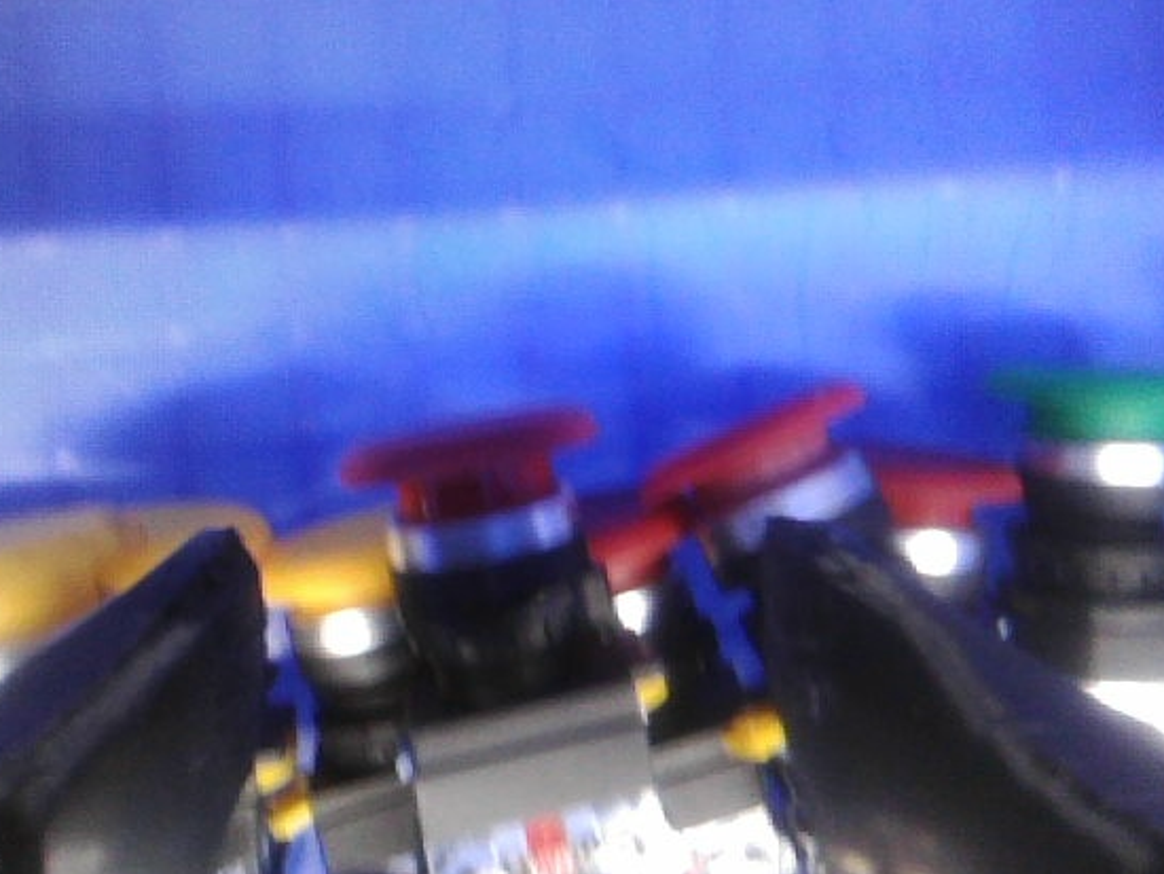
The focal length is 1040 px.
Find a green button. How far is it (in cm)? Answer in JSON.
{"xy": [1076, 405], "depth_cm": 18.0}
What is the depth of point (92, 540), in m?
0.139
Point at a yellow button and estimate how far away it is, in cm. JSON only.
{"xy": [329, 568], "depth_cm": 16.6}
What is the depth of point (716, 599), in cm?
18.0
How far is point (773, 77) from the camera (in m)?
0.208
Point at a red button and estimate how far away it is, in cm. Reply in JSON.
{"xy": [475, 468], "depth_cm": 14.4}
